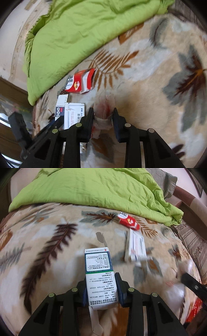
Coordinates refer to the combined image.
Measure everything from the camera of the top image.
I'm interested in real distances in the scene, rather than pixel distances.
1. I'm wondering how far point [43, 50] is from point [110, 54].
Roughly 38.2 centimetres.
2. How much distance separates the camera from point [110, 54]?
It's about 21.4 centimetres away.
3. Is point [55, 107] nearer to the point the photo was taken from than point [148, 92]? Yes or no?
no
4. How far do you reckon point [139, 132] is from point [60, 78]?
About 37.7 centimetres apart.
